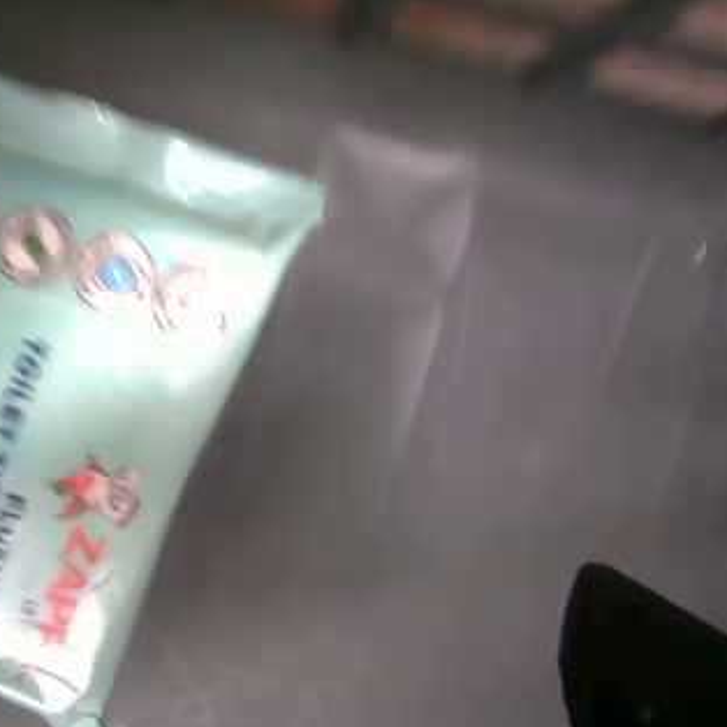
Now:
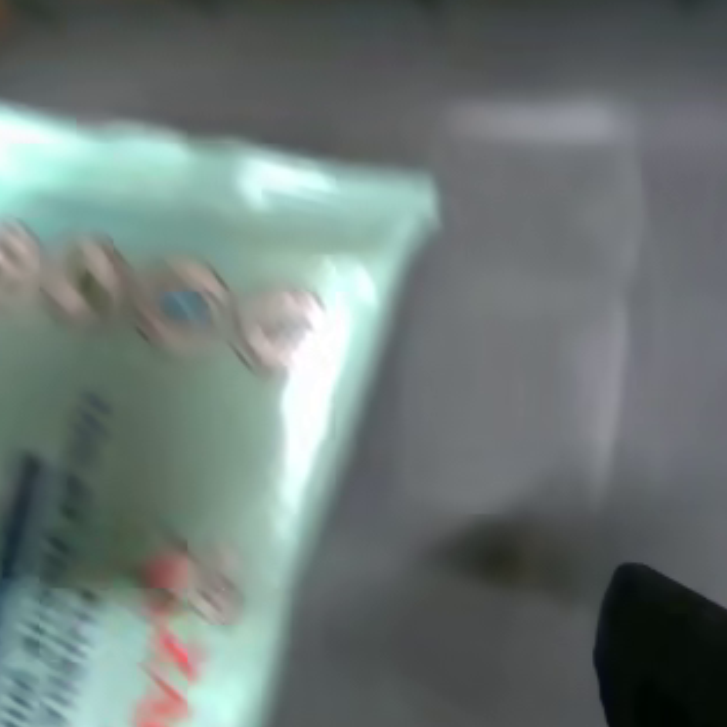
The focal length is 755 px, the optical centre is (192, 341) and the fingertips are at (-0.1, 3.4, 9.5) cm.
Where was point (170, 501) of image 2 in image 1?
[92, 431]
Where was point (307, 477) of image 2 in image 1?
[201, 420]
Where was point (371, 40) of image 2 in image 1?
[292, 59]
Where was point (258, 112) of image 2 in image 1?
[179, 97]
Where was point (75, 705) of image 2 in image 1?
[0, 582]
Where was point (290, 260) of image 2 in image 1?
[206, 242]
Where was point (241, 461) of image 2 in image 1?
[154, 405]
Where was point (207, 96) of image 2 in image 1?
[138, 75]
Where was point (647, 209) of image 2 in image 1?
[471, 233]
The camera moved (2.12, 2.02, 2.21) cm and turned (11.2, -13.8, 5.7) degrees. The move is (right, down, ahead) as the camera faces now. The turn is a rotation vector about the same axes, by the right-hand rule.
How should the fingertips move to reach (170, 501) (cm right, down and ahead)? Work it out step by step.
Match in image 1: (92, 431)
Lens distortion: small
Without the rotation = (92, 431) rotated by (-11.2, 13.8, -5.7) degrees = (292, 587)
Shift in x = 292 - 170 = 122 px
Pixels from centre = 292 - 192 = 100 px
Depth = (focal length · move right - pixels from centre · move ahead) / shift = (755 · 2.12 - 100 · 2.21) / 122 = (1600.6 - 221) / 122 = 1379.6 / 122 = 11.3 cm
Right of the camera = (x - centre x) · depth / focal length = (170 - 192) · 11.3 / 755 = -0.3 cm
Down from the camera = (y - centre y) · depth / focal length = (501 - 341) · 11.3 / 755 = 2.4 cm
From the fingertips = (right, down, depth) - fingertips = (-0.3, 2.4, 11.3) - (-0.1, 3.4, 9.5) = (-0.2, -1.0, 1.8) cm
Would the fingertips close on that exact spot? no
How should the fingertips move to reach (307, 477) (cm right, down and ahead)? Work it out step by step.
Match in image 1: (201, 420)
Lens distortion: small
Without the rotation = (201, 420) rotated by (-11.2, 13.8, -5.7) degrees = (408, 569)
Shift in x = 408 - 307 = 101 px
Pixels from centre = 408 - 192 = 216 px
Depth = (focal length · move right - pixels from centre · move ahead) / shift = (755 · 2.12 - 216 · 2.21) / 101 = (1600.6 - 477.36) / 101 = 1123.24 / 101 = 11.1 cm
Right of the camera = (x - centre x) · depth / focal length = (307 - 192) · 11.1 / 755 = 1.7 cm
Down from the camera = (y - centre y) · depth / focal length = (477 - 341) · 11.1 / 755 = 2.0 cm
From the fingertips = (right, down, depth) - fingertips = (1.7, 2.0, 11.1) - (-0.1, 3.4, 9.5) = (1.8, -1.4, 1.6) cm
Would the fingertips close on that exact spot? no
